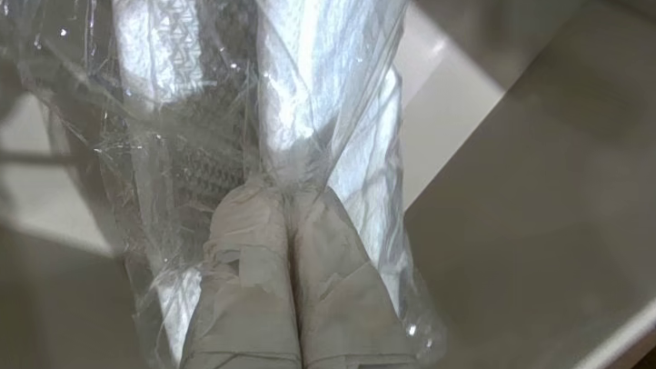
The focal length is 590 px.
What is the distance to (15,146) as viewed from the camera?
0.898 ft

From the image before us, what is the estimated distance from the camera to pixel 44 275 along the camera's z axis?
0.932 feet

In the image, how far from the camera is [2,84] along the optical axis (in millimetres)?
252

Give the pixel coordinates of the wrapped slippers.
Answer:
(232, 38)

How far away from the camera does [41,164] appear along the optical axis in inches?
11.23

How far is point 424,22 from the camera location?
325 mm

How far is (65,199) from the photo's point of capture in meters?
0.302

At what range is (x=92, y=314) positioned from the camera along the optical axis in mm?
288

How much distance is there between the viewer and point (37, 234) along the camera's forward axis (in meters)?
0.302
